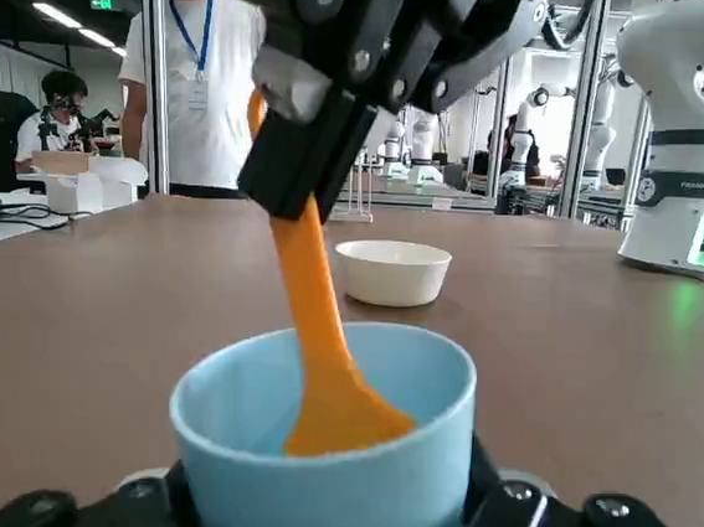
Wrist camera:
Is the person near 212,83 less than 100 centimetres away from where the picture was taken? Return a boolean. false
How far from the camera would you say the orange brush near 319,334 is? 12.9 centimetres
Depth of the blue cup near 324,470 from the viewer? 8.3 centimetres
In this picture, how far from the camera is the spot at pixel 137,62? 150.7 centimetres
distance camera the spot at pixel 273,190 12.8 centimetres
